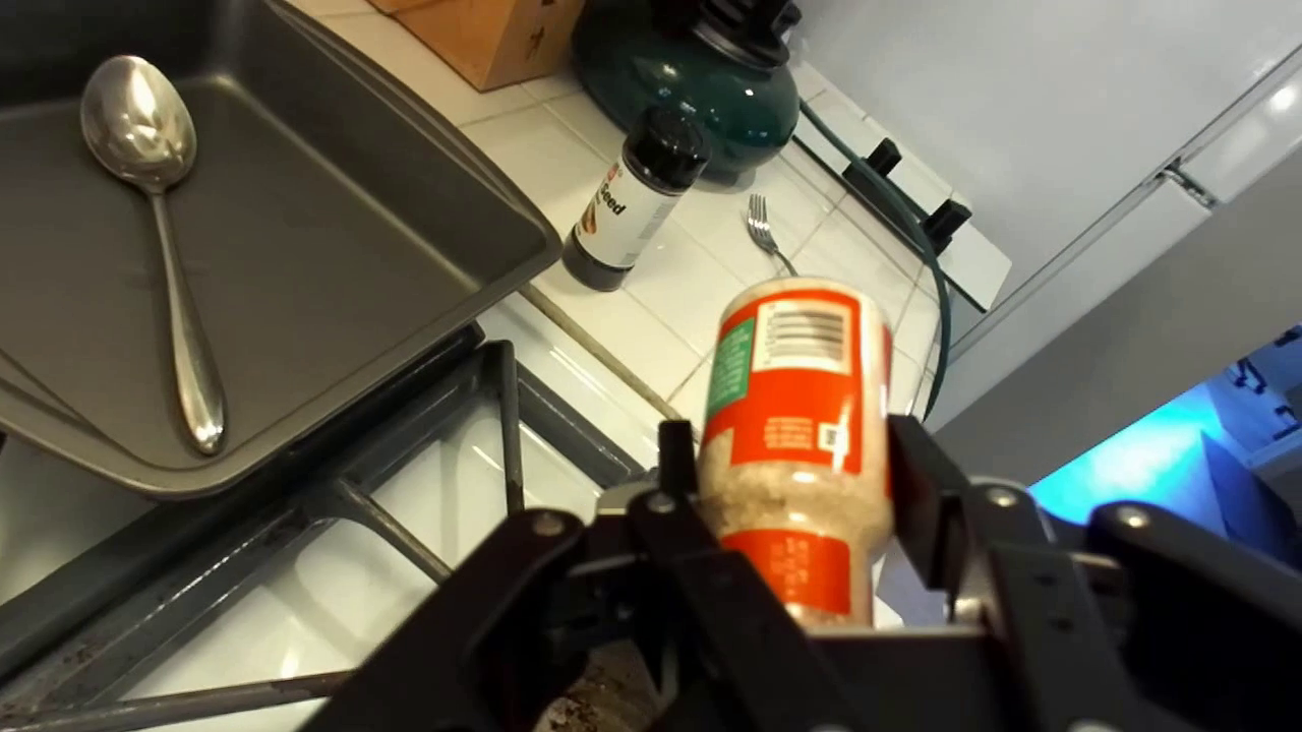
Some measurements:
What's the grasp width for the black-capped jar near [633, 203]? A rough figure will do.

0.04 m.

Determine the length of the black-capped jar near [633, 203]. A rough figure will do.

0.12 m.

Looking at this photo, what's the depth of the orange bottle near [799, 456]? A rough figure will do.

0.14 m.

Need to know the nearer one: the barcode near [805, 337] or the black-capped jar near [633, 203].

The barcode.

